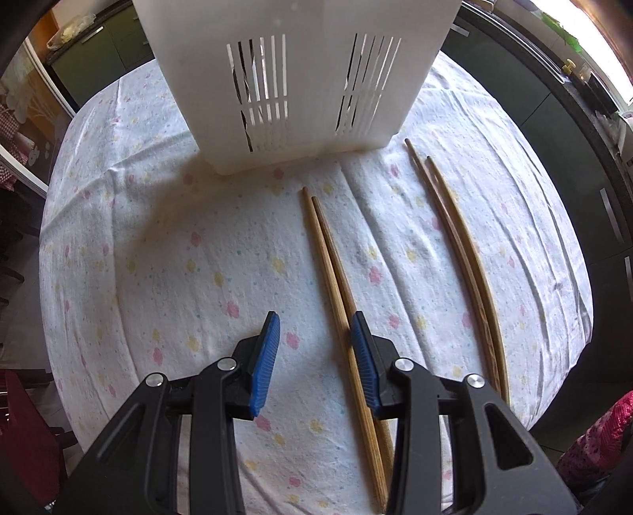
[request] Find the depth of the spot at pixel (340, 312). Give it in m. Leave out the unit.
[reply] 0.130
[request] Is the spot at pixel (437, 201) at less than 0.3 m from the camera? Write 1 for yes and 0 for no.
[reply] 1
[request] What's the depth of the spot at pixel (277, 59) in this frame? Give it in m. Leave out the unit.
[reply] 0.076
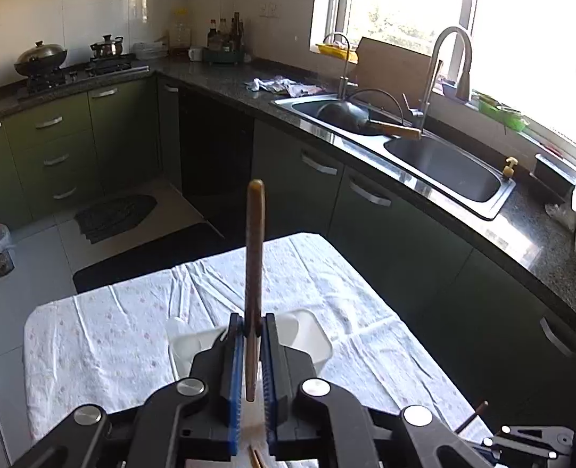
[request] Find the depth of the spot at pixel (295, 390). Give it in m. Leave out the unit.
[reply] 0.081
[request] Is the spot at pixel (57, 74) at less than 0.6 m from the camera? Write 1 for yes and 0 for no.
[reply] 0
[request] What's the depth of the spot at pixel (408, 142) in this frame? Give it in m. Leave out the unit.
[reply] 1.016
